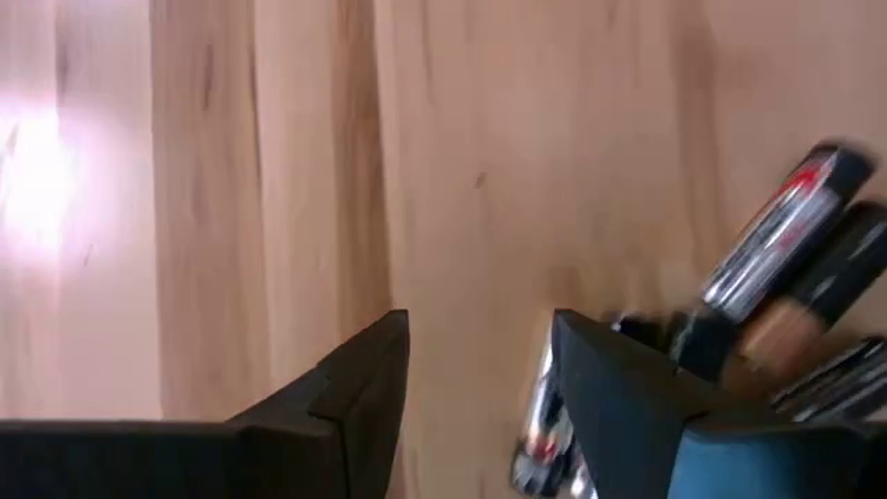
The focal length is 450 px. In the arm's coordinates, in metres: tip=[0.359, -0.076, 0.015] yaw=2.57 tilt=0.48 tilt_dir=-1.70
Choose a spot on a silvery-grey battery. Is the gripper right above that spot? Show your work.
Silvery-grey battery: pixel (790, 226)
Where the gripper would land: (499, 324)
Offset right in the image ≈ 0.074 m
Offset up in the image ≈ 0.026 m
Image right, in the arm's axes = (cos(yaw), sin(yaw)) = (cos(2.57), sin(2.57)) = (-0.841, 0.541)
Image up, in the arm's axes = (-sin(yaw), cos(yaw)) = (-0.541, -0.841)
Move = offset right × image right + offset up × image up = 0.074 × (-0.841, 0.541) + 0.026 × (-0.541, -0.841) = (-0.076, 0.018) m
Goal = tip + move = (0.359, -0.076) + (-0.076, 0.018) = (0.283, -0.058) m
Distance to move = √((-0.076)² + 0.018²) = 0.078 m
Lined up (within 0.02 m)? 0.078 ≥ 0.02, so no
